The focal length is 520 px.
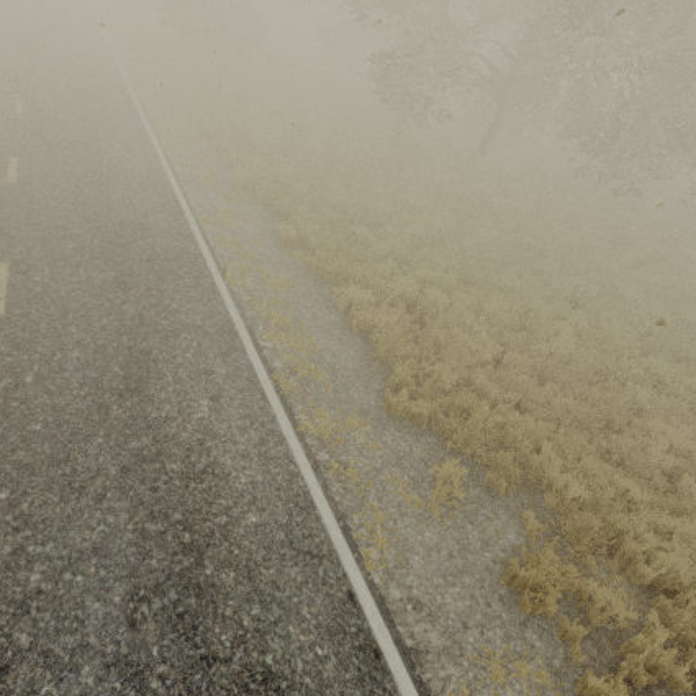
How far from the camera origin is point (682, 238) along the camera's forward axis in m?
20.9

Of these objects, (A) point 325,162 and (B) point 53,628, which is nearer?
(B) point 53,628

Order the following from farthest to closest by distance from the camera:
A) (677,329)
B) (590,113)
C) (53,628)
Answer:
(590,113), (677,329), (53,628)

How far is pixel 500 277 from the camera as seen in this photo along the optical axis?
44.0 feet

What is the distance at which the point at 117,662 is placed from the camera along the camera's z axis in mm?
4610

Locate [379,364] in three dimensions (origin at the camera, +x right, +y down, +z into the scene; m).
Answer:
(0.54, 0.25, 9.51)

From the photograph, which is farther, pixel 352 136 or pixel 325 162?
pixel 352 136

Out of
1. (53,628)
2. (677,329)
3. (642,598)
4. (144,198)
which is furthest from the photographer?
(677,329)

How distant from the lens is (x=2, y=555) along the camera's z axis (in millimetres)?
4979

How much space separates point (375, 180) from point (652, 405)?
10.3 metres

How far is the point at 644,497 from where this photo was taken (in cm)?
818

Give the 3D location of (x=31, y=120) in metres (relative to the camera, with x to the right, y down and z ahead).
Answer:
(-8.89, -6.43, 13.86)

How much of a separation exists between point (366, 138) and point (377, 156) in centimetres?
213

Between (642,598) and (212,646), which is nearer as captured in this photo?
(212,646)

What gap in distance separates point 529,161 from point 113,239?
73.6ft

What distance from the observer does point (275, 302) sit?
1012 cm

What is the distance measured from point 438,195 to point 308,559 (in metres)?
14.4

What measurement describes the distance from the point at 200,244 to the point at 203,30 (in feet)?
75.0

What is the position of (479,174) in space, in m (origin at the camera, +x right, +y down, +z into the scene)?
(5.21, -7.04, 20.88)

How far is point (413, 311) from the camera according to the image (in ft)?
38.3

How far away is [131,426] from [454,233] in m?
11.0

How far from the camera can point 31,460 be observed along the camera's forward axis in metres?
5.83

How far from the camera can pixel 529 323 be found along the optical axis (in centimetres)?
1211
